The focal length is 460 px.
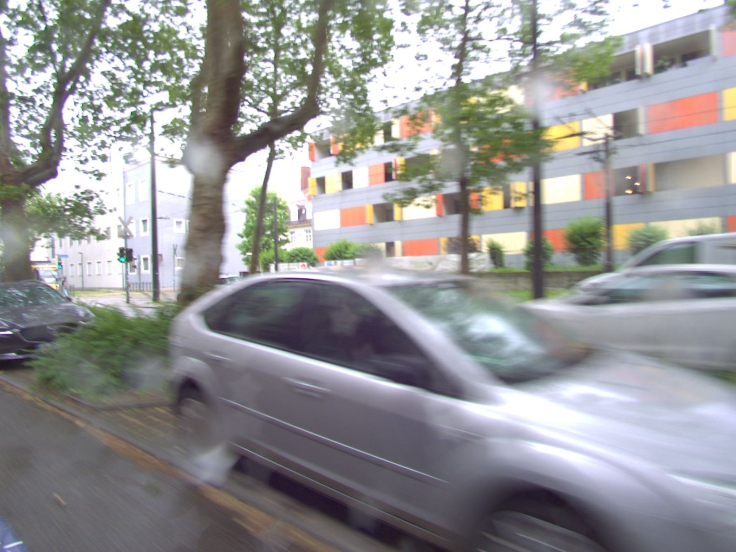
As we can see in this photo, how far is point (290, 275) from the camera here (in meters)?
32.3

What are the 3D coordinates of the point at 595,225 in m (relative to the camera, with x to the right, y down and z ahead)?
(11.75, -2.53, 24.66)

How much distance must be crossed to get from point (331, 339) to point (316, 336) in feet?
0.36

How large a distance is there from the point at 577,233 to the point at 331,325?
21781 mm

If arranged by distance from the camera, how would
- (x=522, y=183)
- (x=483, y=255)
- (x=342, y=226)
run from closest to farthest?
(x=522, y=183) → (x=483, y=255) → (x=342, y=226)

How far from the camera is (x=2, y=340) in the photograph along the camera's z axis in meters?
7.27

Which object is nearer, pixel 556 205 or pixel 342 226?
pixel 556 205

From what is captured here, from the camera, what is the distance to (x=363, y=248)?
34298 millimetres

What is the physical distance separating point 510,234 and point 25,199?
23.4 metres

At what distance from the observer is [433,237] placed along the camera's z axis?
101ft

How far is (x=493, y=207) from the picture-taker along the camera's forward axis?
44.1 ft

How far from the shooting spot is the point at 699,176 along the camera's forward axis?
22054mm

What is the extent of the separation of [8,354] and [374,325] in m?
7.57

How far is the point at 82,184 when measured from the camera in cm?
1806

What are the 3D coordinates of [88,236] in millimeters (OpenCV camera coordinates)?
(-8374, -1159, 13483)

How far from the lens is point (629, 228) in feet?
78.1

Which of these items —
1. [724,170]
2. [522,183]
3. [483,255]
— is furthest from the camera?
[483,255]

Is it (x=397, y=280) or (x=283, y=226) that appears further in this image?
(x=283, y=226)

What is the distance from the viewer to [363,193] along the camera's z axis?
112 feet

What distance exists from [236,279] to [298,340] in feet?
169

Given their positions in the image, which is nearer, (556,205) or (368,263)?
(556,205)

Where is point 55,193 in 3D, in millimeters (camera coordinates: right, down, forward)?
(-9967, -2553, 14293)

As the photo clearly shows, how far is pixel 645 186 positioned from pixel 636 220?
160 centimetres
